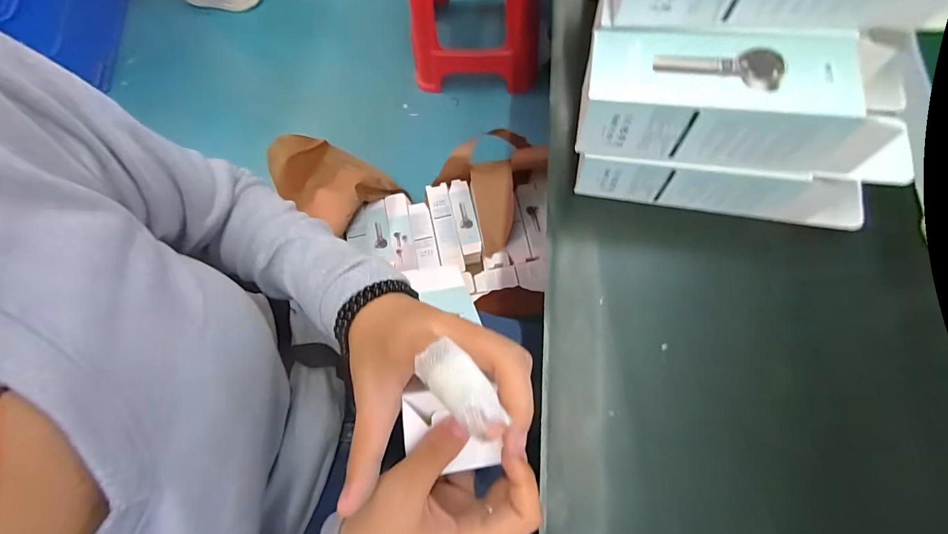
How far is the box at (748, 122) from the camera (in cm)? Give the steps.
Opposite edges: (579, 120), (894, 131)
True span ≈ 21.9 cm
Apparent span = sqrt((894 - 579)^2 + (131 - 120)^2) = 315 px
Focal length ≈ 410 px
Depth = focal length * true span / apparent span = 410 * 21.9 / 315 = 28.5 cm
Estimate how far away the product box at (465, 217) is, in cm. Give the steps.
Opposite edges: (456, 180), (476, 262)
True span ≈ 23.2 cm
Apparent span = sqrt((476 - 456)^2 + (262 - 180)^2) = 84 px
Depth = focal length * true span / apparent span = 410 * 23.2 / 84 = 113.2 cm
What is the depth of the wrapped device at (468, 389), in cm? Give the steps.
Opposite edges: (418, 353), (493, 439)
True span ≈ 4.5 cm
Apparent span = sqrt((493 - 418)^2 + (439 - 353)^2) = 114 px
Depth = focal length * true span / apparent span = 410 * 4.5 / 114 = 16.2 cm
